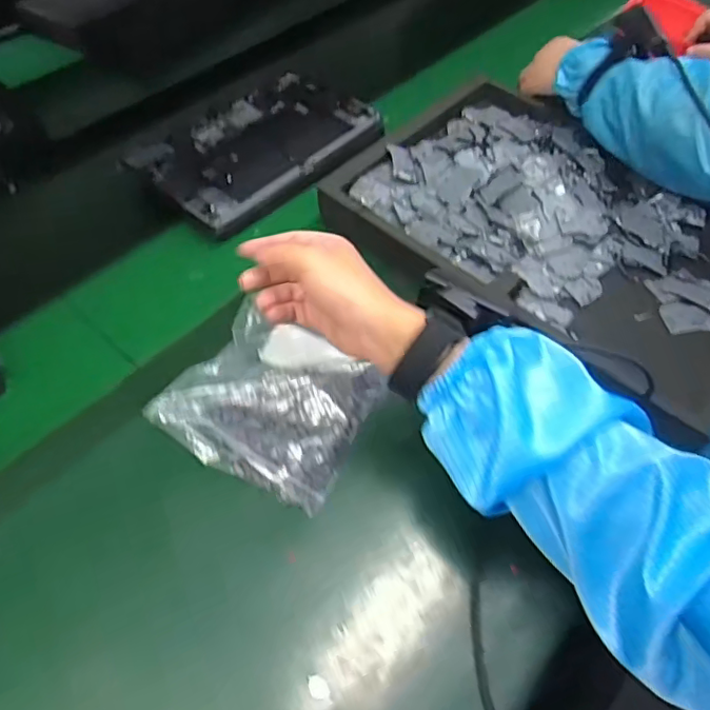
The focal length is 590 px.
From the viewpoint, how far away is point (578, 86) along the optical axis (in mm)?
587

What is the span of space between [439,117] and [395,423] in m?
0.380

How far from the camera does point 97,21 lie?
851mm

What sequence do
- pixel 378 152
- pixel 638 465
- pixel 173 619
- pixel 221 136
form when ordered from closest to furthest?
pixel 638 465
pixel 173 619
pixel 378 152
pixel 221 136

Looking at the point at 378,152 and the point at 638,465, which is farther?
the point at 378,152

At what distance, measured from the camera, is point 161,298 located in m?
0.581

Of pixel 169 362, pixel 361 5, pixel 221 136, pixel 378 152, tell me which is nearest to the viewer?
pixel 169 362

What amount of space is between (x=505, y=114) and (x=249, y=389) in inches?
17.17

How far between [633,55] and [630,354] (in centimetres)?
29.1

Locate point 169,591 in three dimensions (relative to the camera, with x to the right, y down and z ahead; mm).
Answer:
(-123, 159, 438)

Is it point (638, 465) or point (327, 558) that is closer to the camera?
point (638, 465)

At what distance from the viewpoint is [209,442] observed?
48.9 centimetres

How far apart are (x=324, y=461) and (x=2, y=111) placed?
591 millimetres

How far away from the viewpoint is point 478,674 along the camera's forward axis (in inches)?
15.58

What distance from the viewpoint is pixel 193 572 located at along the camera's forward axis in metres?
0.446

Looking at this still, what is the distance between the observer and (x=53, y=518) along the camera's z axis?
47.0 cm

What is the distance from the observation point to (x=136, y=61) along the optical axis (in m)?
0.839

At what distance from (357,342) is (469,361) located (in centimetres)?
7.9

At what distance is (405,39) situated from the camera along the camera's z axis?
101.0 centimetres

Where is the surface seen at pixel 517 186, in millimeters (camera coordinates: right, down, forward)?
(169, -174, 584)

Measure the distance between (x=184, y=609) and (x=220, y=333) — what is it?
0.216 meters

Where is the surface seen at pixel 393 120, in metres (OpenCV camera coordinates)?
(0.049, -0.293, 0.716)

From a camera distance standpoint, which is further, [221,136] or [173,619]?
[221,136]
